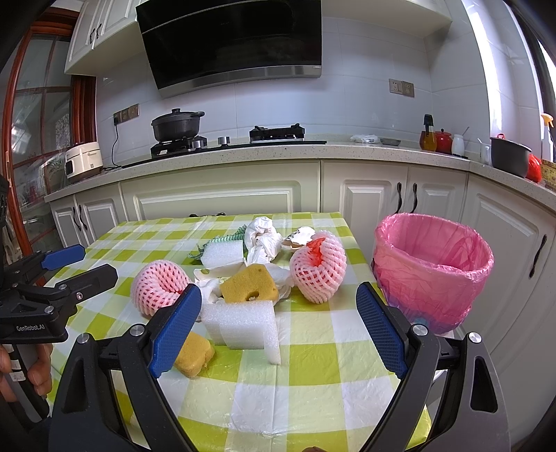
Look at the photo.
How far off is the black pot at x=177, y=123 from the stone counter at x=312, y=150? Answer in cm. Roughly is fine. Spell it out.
sixty centimetres
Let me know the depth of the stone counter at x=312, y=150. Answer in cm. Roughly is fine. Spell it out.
fifty-six centimetres
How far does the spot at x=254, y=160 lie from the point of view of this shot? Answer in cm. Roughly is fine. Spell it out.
sixty centimetres
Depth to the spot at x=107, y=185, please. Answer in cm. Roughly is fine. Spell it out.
sixty-five centimetres
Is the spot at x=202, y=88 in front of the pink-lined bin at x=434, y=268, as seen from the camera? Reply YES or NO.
NO
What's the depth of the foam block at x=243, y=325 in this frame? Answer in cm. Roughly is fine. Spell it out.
twenty-one centimetres
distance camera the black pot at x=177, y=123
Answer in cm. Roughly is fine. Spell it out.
seventy-five centimetres
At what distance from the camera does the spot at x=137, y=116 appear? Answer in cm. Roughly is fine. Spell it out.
one hundred three centimetres
